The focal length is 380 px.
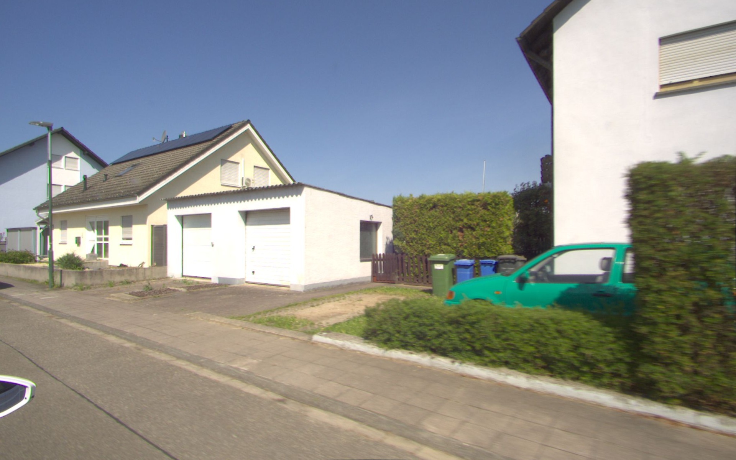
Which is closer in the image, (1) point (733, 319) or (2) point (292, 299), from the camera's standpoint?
(1) point (733, 319)

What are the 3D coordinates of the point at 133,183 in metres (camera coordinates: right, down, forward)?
(-10.88, -2.37, 17.40)

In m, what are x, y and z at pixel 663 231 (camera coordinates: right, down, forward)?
(2.40, -0.04, 3.06)

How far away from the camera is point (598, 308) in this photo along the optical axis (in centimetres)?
458

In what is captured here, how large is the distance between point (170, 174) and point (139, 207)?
200cm

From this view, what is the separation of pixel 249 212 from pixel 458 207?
6.59m

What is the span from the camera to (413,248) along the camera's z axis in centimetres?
1208

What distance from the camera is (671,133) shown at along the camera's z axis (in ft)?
26.3

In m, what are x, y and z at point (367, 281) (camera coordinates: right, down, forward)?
(-0.04, 1.46, 12.84)

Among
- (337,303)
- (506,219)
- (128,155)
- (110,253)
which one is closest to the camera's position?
(337,303)

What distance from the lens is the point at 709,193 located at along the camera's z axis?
3.04 m

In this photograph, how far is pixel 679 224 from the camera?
2.98 m

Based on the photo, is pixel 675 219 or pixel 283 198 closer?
pixel 675 219

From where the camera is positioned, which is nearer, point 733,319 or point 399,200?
point 733,319

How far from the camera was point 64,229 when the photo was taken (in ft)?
71.8

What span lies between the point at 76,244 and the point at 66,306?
1507 cm

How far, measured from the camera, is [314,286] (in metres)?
10.6

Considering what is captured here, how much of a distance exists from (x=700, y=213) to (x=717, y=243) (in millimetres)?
247

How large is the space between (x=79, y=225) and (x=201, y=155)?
29.1 ft

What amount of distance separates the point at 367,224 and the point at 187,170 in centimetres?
987

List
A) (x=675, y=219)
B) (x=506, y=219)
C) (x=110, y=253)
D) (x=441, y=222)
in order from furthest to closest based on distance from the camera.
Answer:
(x=110, y=253) → (x=441, y=222) → (x=506, y=219) → (x=675, y=219)

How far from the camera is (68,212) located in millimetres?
21430

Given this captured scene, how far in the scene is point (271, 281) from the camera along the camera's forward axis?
1149cm
